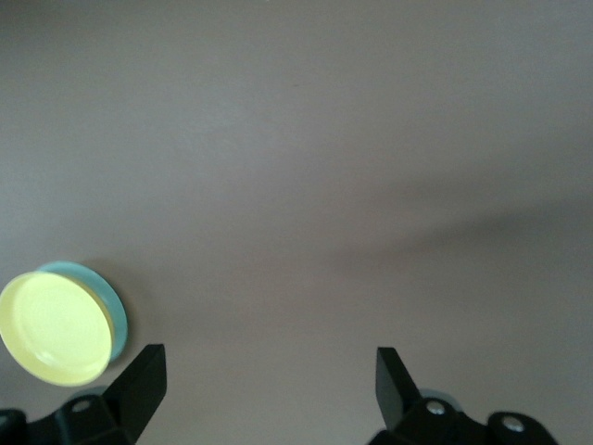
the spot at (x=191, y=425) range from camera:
57.7cm
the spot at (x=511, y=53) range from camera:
39.1cm
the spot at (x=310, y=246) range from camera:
47.6cm
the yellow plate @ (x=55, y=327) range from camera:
55.7cm
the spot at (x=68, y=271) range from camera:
54.0cm
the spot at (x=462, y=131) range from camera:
41.5cm
